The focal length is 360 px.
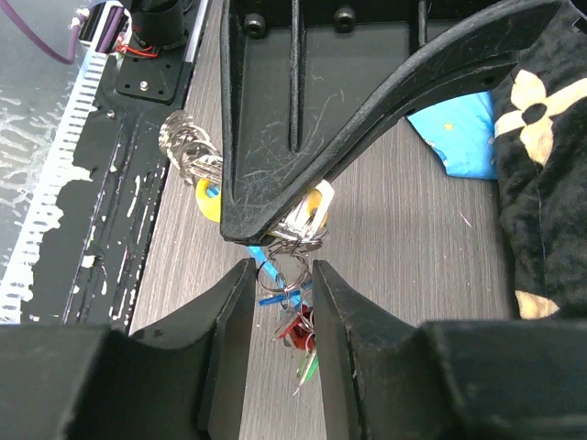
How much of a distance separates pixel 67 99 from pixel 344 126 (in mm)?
434

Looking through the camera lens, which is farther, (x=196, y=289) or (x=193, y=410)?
(x=196, y=289)

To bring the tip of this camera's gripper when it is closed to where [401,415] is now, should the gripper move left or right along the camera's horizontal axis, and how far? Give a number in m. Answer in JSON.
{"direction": "right", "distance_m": 0.016}

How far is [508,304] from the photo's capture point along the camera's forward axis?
1.423ft

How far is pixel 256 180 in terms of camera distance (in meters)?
0.119

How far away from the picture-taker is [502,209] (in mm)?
428

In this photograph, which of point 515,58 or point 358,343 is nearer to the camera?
point 358,343

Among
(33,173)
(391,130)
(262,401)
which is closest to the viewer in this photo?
(262,401)

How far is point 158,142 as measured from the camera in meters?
0.428

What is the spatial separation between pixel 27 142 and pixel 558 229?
1.916 feet

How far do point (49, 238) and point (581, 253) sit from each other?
537mm

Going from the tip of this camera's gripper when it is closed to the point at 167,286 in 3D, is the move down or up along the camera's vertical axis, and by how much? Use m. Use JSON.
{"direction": "down", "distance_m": 0.048}

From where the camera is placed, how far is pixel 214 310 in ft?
0.296

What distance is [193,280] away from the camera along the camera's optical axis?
0.387m

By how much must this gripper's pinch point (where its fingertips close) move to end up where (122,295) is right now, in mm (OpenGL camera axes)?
(-170, -56, -221)

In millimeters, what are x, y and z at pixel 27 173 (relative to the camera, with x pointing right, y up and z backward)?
(-285, 55, -390)

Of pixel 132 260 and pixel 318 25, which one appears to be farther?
pixel 132 260

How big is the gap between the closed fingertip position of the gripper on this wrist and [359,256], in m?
0.288

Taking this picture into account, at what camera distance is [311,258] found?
1.356ft

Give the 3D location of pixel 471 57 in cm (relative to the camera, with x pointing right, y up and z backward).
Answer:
(5.9, 5.4, -11.6)

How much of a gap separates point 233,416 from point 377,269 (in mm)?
356

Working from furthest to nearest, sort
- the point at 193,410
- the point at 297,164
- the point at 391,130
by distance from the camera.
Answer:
the point at 391,130 → the point at 297,164 → the point at 193,410

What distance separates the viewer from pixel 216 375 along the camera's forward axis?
0.066 metres

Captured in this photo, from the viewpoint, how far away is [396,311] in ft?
1.347

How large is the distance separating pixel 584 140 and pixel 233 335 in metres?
0.442

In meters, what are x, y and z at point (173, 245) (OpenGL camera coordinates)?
(-0.126, -0.023, -0.395)

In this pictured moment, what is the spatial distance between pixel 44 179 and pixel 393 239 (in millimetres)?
403
